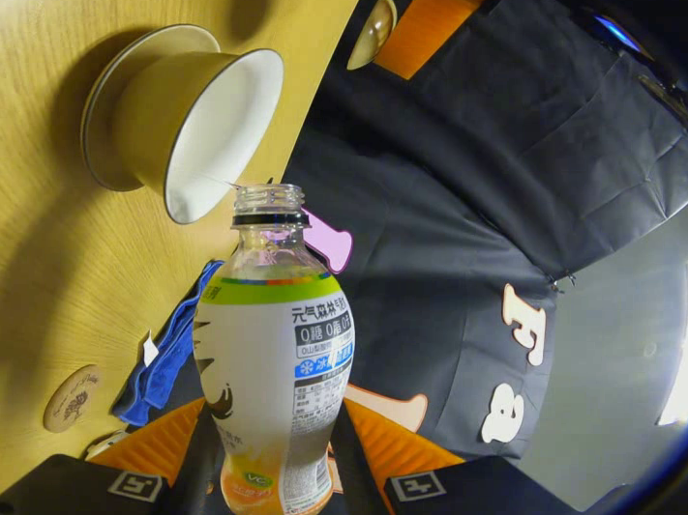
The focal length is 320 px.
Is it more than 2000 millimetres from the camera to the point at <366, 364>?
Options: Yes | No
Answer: No
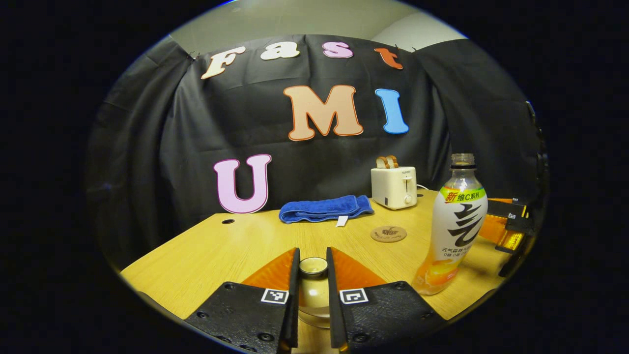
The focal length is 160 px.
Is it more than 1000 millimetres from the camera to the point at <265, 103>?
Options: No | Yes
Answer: No
